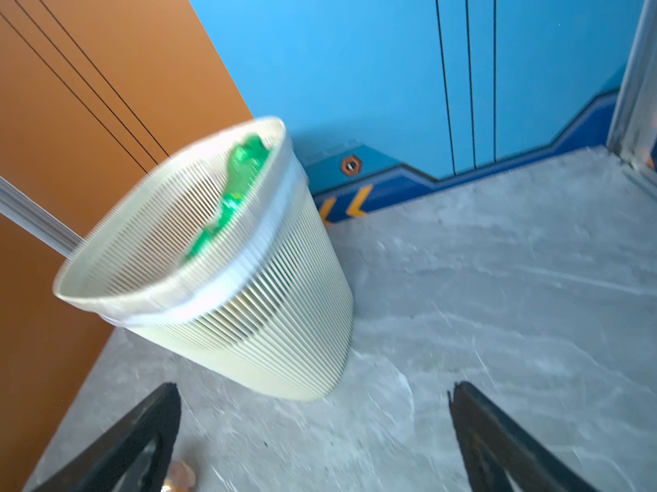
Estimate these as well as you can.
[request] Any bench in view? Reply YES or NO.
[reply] NO.
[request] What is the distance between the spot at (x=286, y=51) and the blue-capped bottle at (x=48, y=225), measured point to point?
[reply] There isn't a blue-capped bottle in this view.
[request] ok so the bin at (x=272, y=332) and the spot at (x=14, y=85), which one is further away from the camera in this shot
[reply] The spot at (x=14, y=85).
